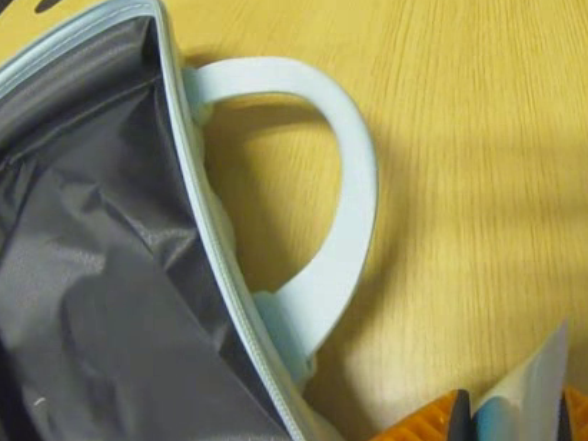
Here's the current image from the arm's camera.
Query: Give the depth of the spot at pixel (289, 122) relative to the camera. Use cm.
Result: 25.2 centimetres
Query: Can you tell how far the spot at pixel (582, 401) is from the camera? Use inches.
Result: 4.1 inches
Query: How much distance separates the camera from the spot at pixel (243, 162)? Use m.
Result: 0.248 metres
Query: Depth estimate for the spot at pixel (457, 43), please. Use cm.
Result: 24.9 centimetres
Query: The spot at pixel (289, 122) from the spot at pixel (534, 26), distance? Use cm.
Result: 17.1 centimetres
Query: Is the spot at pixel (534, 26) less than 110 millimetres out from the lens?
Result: No
